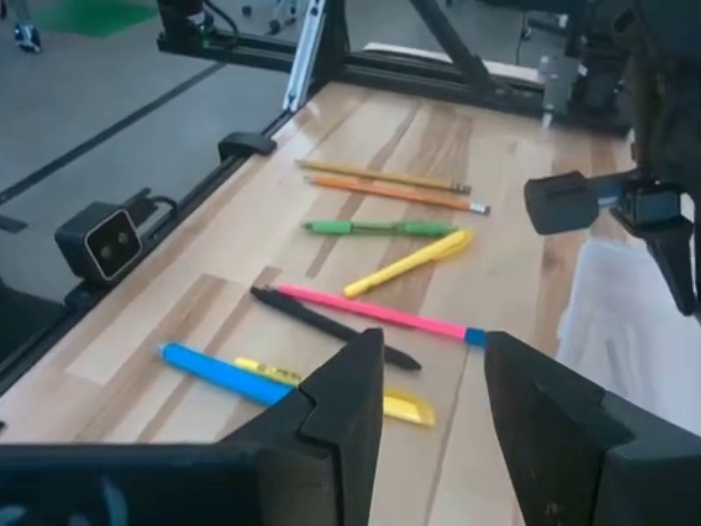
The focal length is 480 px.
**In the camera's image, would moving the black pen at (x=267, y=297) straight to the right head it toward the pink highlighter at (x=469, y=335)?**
Yes.

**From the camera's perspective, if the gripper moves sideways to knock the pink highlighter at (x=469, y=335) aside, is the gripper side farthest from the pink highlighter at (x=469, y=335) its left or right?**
Left.

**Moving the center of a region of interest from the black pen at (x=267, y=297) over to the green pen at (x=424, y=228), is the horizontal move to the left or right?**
Right.

